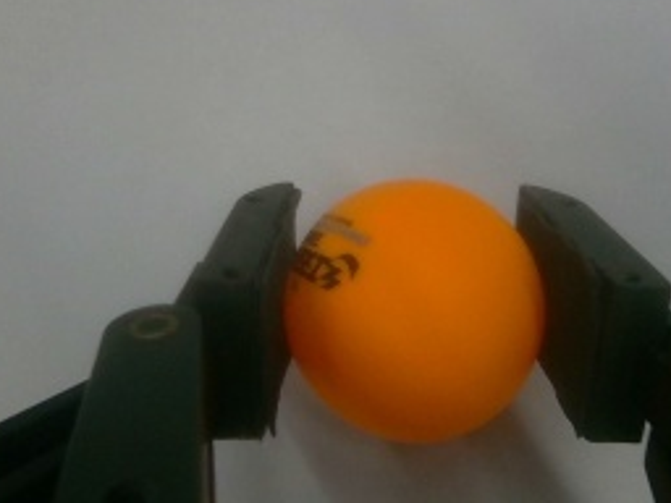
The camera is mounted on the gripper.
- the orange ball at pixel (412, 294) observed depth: 8 cm
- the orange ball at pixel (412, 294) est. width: 4 cm
